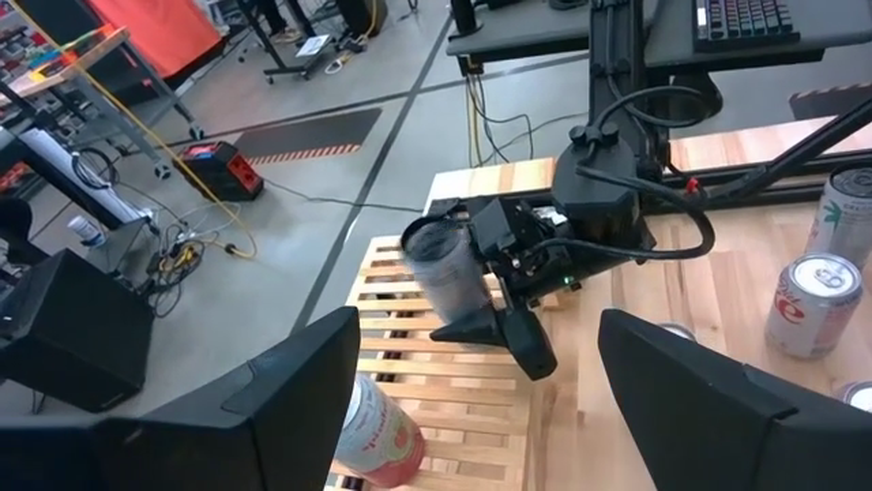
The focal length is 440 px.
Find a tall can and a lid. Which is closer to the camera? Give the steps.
Tall can: at (443, 265), depth ≈ 35.5 cm
Lid: at (824, 273), depth ≈ 42.9 cm
Compare the depths: 35.5 < 42.9
Closer: tall can
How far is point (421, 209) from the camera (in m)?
2.313
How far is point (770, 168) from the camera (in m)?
0.597
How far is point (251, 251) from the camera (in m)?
2.629
